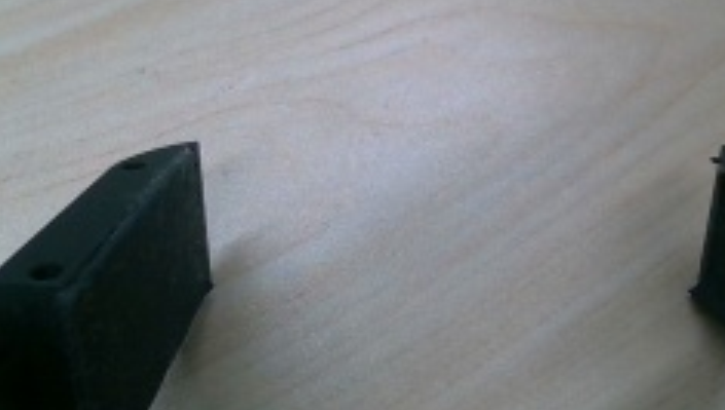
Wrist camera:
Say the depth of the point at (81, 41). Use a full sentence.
The distance from the camera to the point at (81, 41) comes out to 5.0 inches.
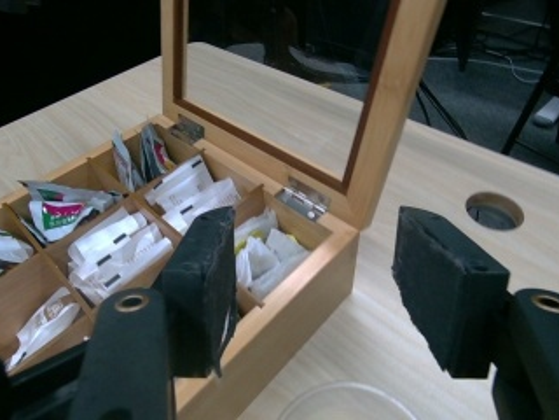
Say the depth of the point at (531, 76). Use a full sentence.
The distance from the camera to the point at (531, 76) comes out to 66.5 inches.
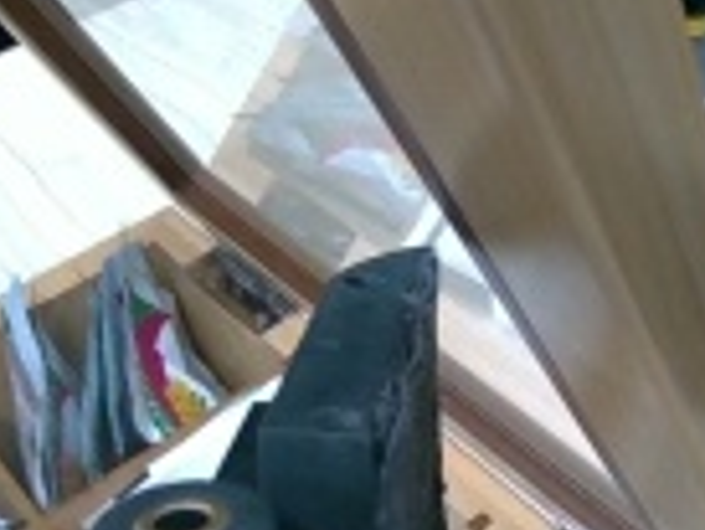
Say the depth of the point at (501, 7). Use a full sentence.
The distance from the camera to the point at (501, 7) comes out to 2.6 inches.
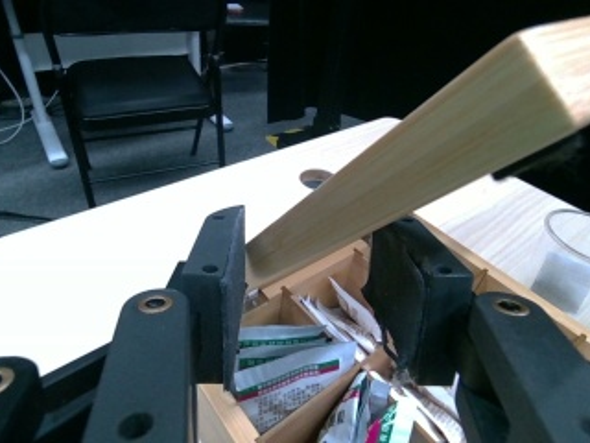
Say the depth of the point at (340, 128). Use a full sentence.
The distance from the camera to the point at (340, 128) comes out to 72.8 inches.
